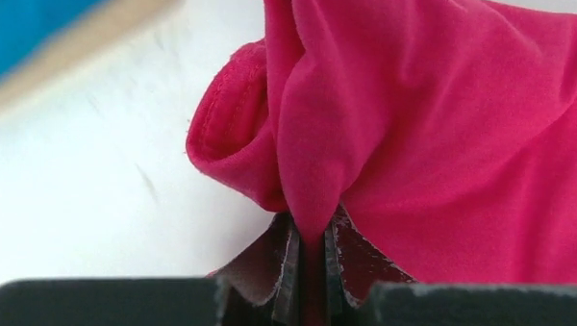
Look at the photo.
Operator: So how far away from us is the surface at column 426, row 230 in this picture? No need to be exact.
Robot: The camera sees the surface at column 426, row 230 at a depth of 17cm.
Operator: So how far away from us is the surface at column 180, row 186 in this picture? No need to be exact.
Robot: The camera sees the surface at column 180, row 186 at a depth of 27cm.
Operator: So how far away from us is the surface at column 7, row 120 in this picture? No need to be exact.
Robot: The camera sees the surface at column 7, row 120 at a depth of 32cm.
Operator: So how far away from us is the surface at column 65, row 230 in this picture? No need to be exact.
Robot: The camera sees the surface at column 65, row 230 at a depth of 32cm.
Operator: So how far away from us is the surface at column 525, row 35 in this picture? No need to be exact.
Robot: The camera sees the surface at column 525, row 35 at a depth of 16cm.
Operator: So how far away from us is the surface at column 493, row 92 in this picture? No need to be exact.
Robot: The camera sees the surface at column 493, row 92 at a depth of 15cm.
